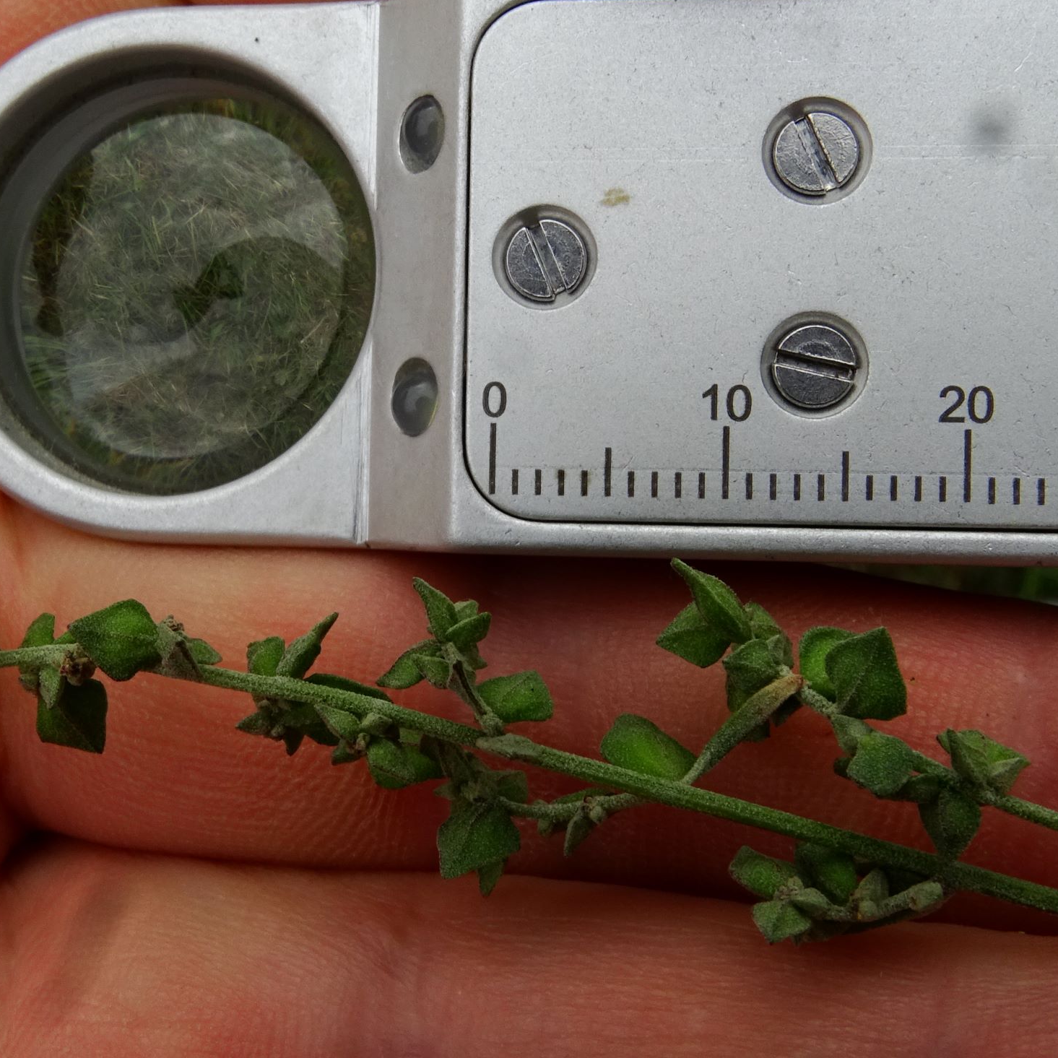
1.3 inches of clearance, enough for the magnifier lens @ (192, 294)?
Yep
what is distance of the magnifier lens @ (192, 294) to the camera
Round it. Answer in a sentence.
That's 3 inches.
